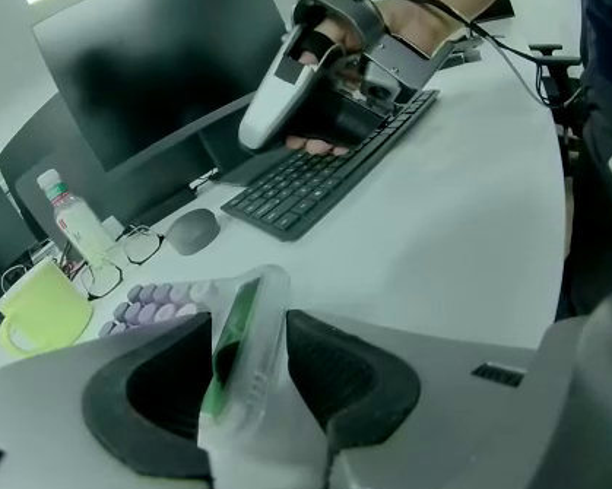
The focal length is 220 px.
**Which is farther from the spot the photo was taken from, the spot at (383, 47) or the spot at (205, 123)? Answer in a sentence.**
Comparing the spot at (205, 123) and the spot at (383, 47), the more distant object is the spot at (205, 123).

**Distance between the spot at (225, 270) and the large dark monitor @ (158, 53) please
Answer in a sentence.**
From the spot at (225, 270) to the large dark monitor @ (158, 53) it is 35.9cm.

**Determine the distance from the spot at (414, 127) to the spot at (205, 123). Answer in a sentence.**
The spot at (414, 127) and the spot at (205, 123) sit about 31.6cm from each other.

